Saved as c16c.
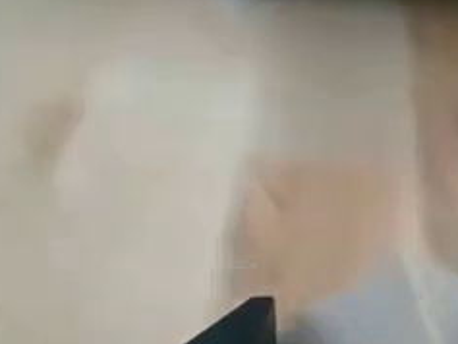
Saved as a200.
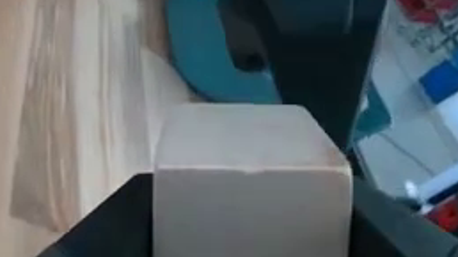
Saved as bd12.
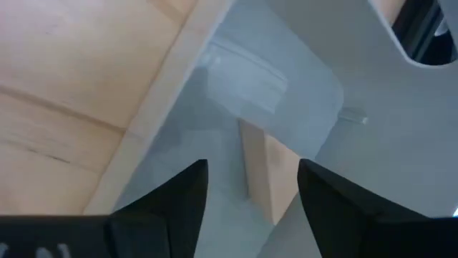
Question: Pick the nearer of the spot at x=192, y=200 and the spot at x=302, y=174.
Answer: The spot at x=192, y=200.

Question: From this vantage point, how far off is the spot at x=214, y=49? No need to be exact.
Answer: Around 11 centimetres.

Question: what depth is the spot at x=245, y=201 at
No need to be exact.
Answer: Around 15 centimetres.

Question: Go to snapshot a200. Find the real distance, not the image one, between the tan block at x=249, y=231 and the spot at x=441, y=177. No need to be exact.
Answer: Around 376 centimetres.

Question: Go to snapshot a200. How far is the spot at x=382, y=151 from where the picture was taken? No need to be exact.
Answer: Around 364 centimetres.

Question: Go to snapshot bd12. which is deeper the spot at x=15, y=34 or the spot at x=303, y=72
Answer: The spot at x=303, y=72.

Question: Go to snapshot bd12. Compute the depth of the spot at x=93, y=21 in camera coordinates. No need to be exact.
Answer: Around 9 centimetres.

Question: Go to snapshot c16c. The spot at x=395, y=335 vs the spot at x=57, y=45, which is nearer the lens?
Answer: The spot at x=395, y=335.

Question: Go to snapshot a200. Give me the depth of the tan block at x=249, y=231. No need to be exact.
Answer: Around 9 centimetres.

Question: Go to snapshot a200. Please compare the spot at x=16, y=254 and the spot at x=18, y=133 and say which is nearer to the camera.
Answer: The spot at x=16, y=254.

